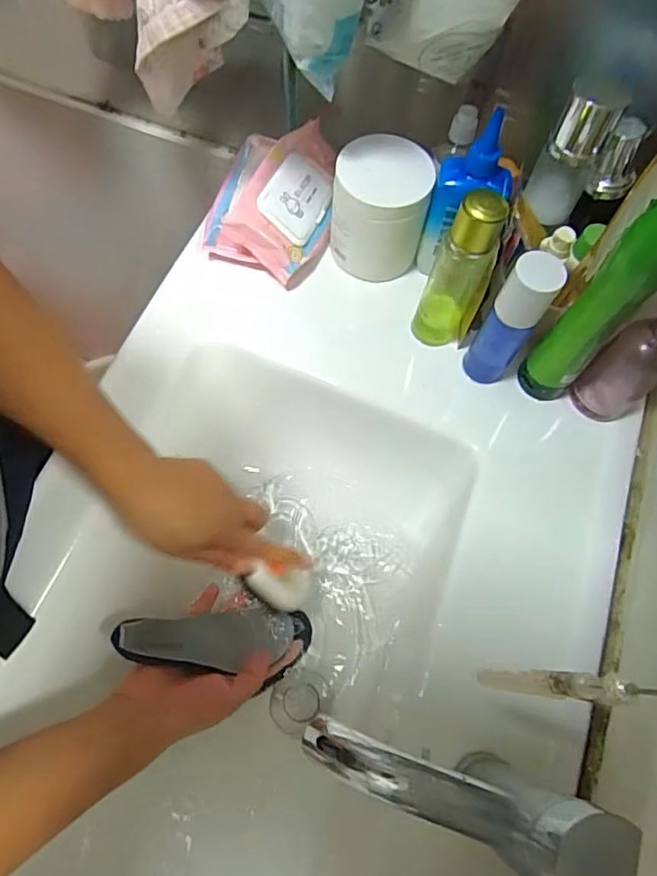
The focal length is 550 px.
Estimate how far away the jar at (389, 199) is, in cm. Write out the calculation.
Edges: (382, 134), (382, 282)
Real size ≈ 14.5 cm
Size in the image = 282 − 134 = 148 px
Depth = focal length × real size ÷ size in the image = 550 × 14.5 ÷ 148 = 53.9 cm
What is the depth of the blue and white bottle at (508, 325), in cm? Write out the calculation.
Edges: (552, 254), (469, 378)
Real size ≈ 12.6 cm
Size in the image = √((552 − 469)² + (378 − 254)²) = 149 px
Depth = focal length × real size ÷ size in the image = 550 × 12.6 ÷ 149 = 46.5 cm
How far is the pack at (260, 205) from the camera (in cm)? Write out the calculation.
Edges: (291, 131), (290, 290)
Real size ≈ 16.3 cm
Size in the image = √((291 − 290)² + (290 − 131)²) = 159 px
Depth = focal length × real size ÷ size in the image = 550 × 16.3 ÷ 159 = 56.4 cm
